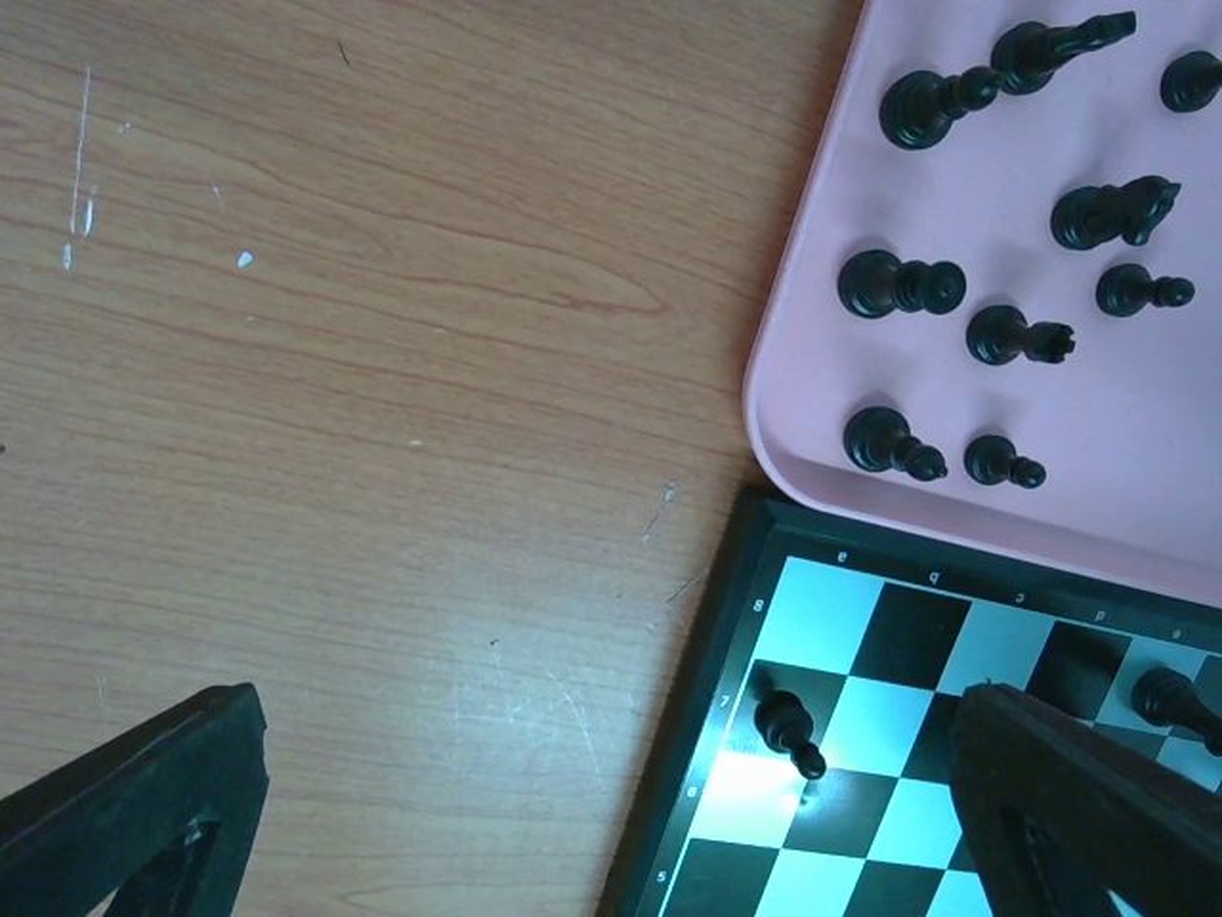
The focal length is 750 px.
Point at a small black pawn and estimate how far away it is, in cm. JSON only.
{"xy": [881, 444], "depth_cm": 21.5}
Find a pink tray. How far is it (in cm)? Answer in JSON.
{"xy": [1121, 421], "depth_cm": 23.7}
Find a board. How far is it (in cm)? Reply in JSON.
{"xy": [875, 621], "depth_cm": 22.4}
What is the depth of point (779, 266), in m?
0.20
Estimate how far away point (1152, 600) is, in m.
0.24
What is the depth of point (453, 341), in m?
0.20
